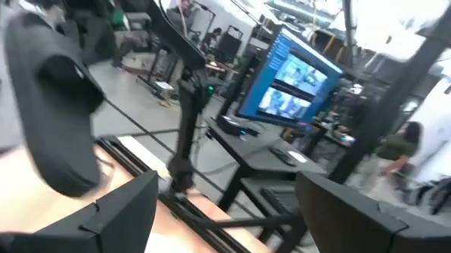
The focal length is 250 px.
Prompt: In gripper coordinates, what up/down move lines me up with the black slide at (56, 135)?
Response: Shift 23 millimetres down.

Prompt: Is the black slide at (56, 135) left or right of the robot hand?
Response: From what I can see, left.

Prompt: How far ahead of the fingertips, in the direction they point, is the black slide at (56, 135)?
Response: It's 132 millimetres.

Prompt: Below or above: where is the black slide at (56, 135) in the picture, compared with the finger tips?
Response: In the picture, the black slide at (56, 135) is above the finger tips.

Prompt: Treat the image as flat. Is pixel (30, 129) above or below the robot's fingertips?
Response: Pixel (30, 129) appears above the robot's fingertips in the image.

